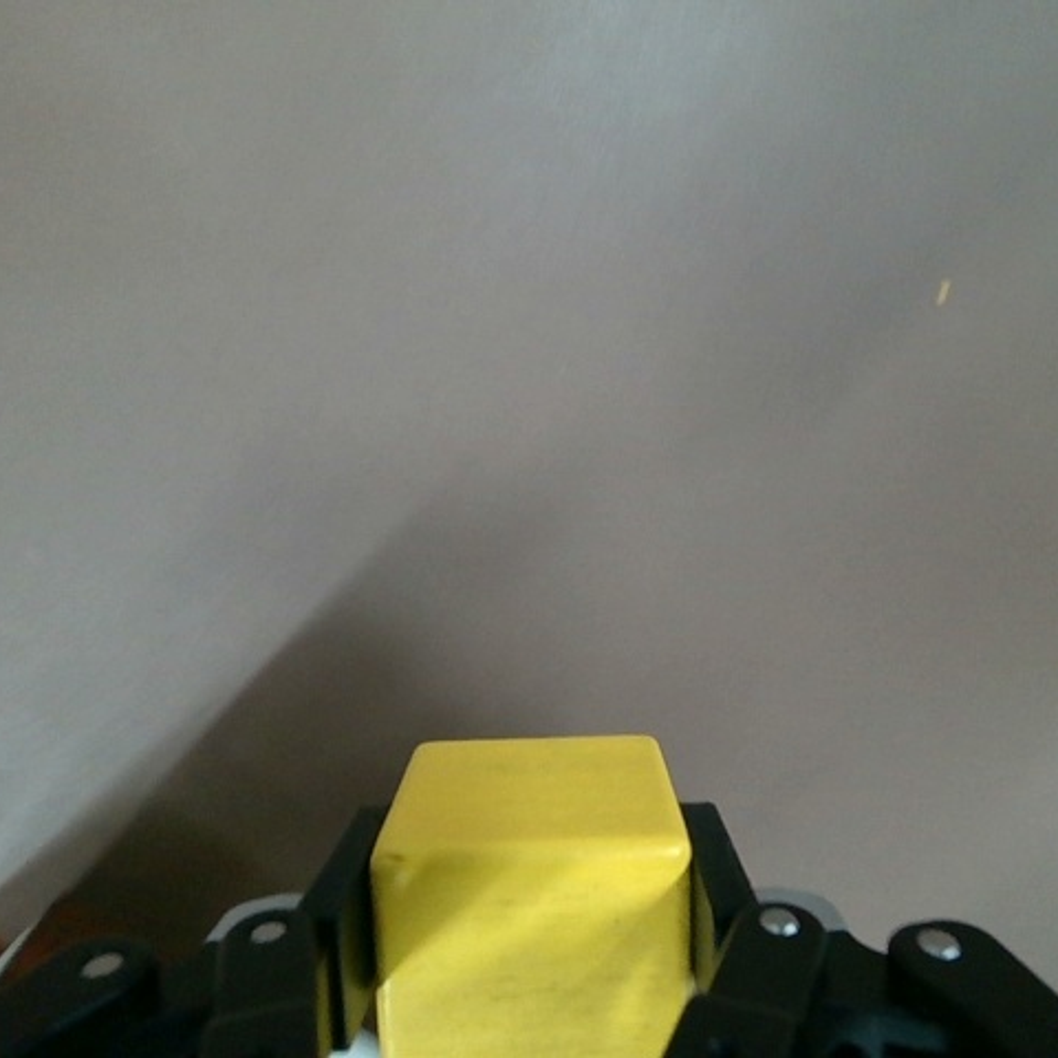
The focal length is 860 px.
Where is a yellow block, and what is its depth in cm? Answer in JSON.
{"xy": [532, 858], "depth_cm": 12.7}
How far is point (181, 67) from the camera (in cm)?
31.3
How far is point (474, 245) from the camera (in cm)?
34.3
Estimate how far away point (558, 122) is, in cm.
33.6
